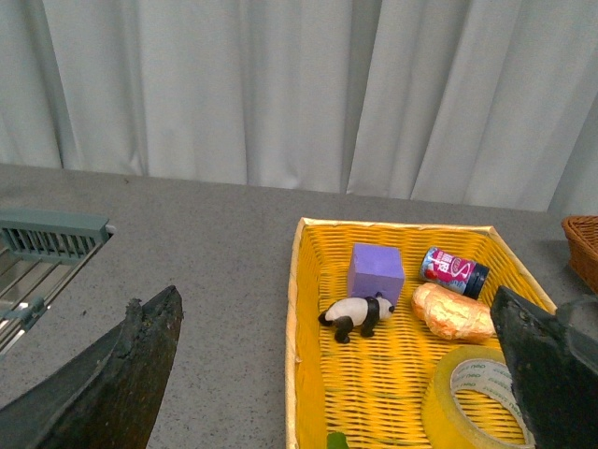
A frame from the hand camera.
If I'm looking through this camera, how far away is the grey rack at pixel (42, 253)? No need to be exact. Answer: 64 centimeters
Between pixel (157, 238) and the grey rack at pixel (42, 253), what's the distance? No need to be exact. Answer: 22 centimeters
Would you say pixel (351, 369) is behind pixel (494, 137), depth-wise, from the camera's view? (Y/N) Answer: N
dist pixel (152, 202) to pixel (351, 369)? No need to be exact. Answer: 47 centimeters
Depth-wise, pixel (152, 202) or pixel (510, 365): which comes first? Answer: pixel (510, 365)
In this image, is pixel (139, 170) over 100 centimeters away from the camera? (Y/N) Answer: N
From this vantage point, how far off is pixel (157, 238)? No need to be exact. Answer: 59 centimeters
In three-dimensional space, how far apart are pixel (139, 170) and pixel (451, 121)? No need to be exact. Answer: 60 centimeters
